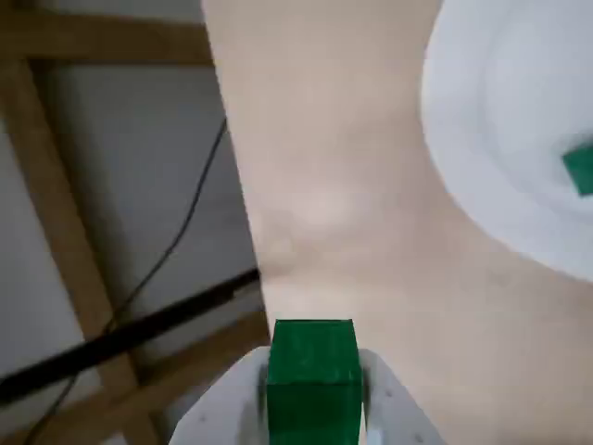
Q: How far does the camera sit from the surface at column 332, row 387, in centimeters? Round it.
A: 9
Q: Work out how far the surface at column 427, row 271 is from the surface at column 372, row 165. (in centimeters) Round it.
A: 8
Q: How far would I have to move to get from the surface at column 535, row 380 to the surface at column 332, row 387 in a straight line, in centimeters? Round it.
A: 19
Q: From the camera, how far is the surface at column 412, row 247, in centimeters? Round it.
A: 23
